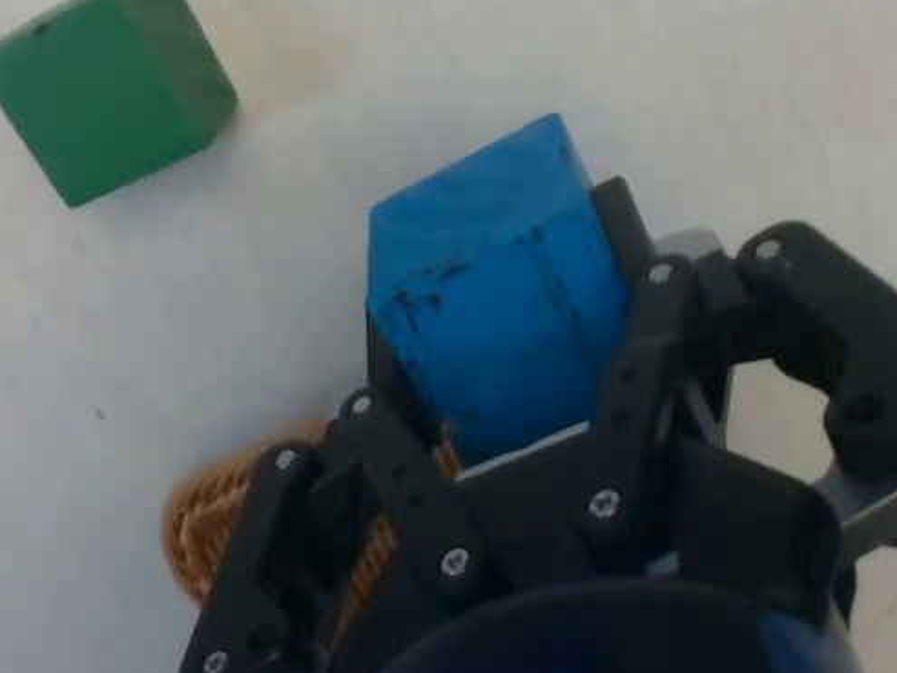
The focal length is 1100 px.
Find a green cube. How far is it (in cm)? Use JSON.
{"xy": [106, 86], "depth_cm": 31.5}
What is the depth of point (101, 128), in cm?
32.1
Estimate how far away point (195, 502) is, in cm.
38.0
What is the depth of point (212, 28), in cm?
35.3
